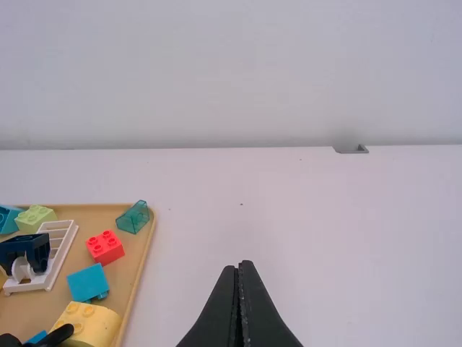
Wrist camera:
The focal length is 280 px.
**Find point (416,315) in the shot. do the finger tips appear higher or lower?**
Higher.

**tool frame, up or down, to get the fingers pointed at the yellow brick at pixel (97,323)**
Down.

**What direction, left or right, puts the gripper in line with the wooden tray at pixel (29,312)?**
Left.

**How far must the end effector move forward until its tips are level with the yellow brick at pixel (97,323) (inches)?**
3.7 in.

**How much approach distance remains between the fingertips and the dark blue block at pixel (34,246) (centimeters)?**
15.2 cm.

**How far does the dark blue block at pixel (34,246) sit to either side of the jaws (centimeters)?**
Left: 20.6 cm.

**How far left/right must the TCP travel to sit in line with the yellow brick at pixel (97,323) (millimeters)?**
Left: 125 mm.

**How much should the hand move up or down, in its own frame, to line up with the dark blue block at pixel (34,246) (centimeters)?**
Down: 11.5 cm.

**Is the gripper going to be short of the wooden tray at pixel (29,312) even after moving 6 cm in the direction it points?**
Yes.

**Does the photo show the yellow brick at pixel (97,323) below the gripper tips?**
Yes.

